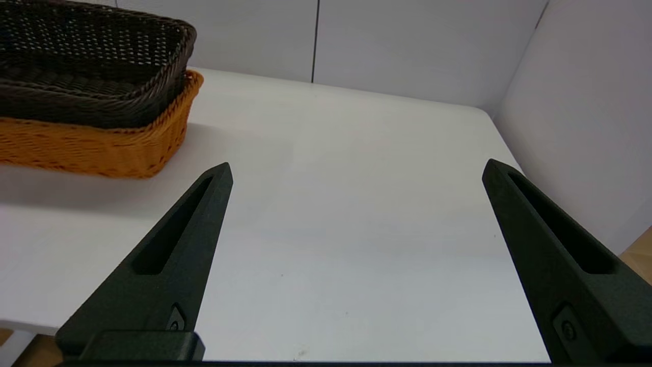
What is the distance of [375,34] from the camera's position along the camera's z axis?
0.58m

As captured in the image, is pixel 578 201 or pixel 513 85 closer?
pixel 578 201

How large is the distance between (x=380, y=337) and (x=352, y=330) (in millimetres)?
22

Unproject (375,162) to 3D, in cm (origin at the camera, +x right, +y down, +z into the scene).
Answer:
(6.6, -3.2, 44.9)

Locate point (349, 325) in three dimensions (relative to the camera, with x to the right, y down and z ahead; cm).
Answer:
(1.8, 11.2, 26.1)

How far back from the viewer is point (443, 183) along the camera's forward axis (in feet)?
1.39

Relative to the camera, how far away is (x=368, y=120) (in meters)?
0.55

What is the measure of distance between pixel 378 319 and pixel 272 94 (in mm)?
444

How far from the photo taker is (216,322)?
0.25 meters

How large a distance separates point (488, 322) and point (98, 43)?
59.2cm

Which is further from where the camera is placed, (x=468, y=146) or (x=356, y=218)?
(x=468, y=146)

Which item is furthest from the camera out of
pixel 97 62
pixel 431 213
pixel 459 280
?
pixel 97 62

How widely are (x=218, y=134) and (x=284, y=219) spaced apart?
0.645 feet

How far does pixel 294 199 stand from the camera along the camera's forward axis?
0.38 metres

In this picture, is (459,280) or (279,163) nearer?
(459,280)

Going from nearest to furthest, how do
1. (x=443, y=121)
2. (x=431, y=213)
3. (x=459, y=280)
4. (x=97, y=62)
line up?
(x=459, y=280) < (x=431, y=213) < (x=97, y=62) < (x=443, y=121)

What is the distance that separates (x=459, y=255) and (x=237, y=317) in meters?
0.22

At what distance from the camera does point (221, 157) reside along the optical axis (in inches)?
16.80

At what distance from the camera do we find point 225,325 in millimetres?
252

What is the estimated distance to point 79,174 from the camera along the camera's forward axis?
376mm

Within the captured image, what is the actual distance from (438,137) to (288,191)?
274mm

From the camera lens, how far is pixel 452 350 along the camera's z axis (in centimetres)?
25.3

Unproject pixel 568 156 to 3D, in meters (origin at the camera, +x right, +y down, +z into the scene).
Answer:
(0.324, -0.038, 0.436)
